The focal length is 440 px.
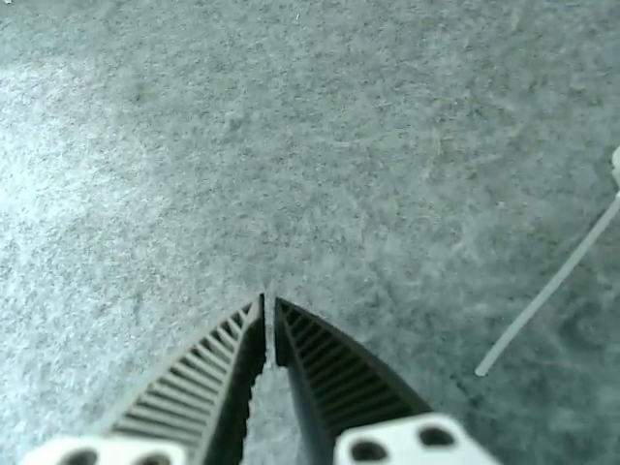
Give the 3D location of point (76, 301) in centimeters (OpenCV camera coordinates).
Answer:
(-11.4, 3.3, 21.4)

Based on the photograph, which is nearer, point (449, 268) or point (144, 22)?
point (449, 268)

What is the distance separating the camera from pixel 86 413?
0.186 m

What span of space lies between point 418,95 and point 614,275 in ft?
0.387

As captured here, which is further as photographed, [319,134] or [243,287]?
[319,134]

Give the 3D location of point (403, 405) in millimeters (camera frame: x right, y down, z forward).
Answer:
(18, 33, 85)

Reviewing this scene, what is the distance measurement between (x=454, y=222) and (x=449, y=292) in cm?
3.1

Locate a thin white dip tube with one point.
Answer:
(546,294)

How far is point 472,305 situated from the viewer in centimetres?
16.6

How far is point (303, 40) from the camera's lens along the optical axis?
260 mm

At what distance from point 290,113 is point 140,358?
14.2 cm

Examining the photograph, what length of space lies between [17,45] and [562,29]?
1.252ft

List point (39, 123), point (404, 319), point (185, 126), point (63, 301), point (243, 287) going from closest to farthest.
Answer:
point (404, 319), point (243, 287), point (63, 301), point (185, 126), point (39, 123)

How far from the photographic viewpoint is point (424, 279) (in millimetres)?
175

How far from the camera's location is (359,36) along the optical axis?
0.249 metres

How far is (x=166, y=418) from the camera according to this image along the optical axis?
0.080 meters

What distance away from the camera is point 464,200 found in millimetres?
187

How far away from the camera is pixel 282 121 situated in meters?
0.234
